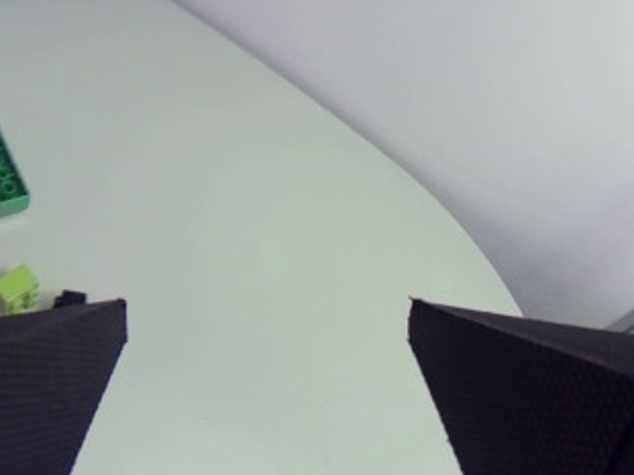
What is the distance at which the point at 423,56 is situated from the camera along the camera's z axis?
0.675 meters

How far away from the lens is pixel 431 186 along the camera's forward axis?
821 millimetres

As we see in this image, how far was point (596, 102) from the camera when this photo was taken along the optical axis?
0.640 m

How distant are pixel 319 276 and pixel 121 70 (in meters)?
0.347

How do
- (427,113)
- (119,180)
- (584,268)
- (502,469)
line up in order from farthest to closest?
(584,268), (427,113), (119,180), (502,469)

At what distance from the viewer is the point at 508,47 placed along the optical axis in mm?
629

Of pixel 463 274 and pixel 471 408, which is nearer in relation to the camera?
pixel 471 408

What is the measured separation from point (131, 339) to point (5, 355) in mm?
306

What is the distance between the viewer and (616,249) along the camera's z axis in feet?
2.613

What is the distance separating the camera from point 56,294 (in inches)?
12.64

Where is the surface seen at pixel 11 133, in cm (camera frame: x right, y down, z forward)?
(-29.1, -9.4, 36.7)

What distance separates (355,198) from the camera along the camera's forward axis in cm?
64.4

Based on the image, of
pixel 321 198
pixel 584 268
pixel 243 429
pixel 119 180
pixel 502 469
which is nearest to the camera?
pixel 502 469

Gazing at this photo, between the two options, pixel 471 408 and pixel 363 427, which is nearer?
pixel 471 408

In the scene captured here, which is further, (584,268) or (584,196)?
(584,268)

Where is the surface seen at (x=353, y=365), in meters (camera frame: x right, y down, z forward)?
(0.039, 0.132, 0.465)

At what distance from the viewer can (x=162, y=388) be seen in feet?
1.098

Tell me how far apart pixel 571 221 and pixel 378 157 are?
0.400m

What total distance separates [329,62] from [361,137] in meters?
0.138

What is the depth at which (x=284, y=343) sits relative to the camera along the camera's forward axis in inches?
16.97

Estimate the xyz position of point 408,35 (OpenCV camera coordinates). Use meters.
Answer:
(0.147, -0.306, 0.658)

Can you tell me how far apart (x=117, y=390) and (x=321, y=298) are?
0.798 ft

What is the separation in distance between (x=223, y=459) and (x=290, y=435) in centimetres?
6.9
